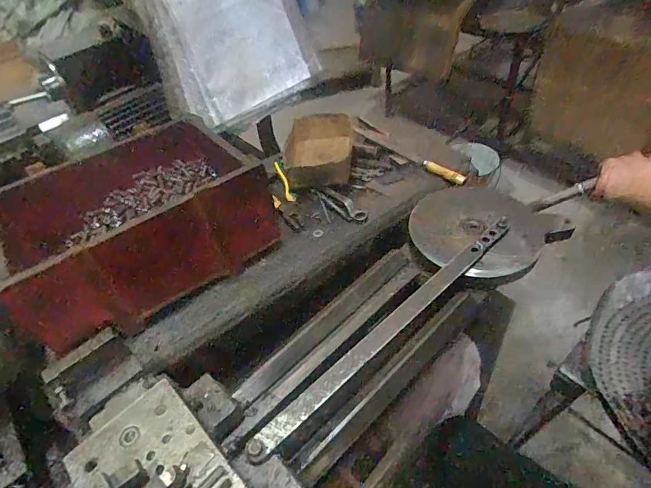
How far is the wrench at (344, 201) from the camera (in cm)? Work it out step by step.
Edge pixels: (324, 188), (366, 220)
Real size across the view ≈ 9.2 cm
Size in the image = √((366 - 324)² + (220 - 188)²) = 53 px
Focal length ≈ 410 px
Distance from the camera = focal length · real size / size in the image = 410 · 9.2 / 53 = 71.2 cm
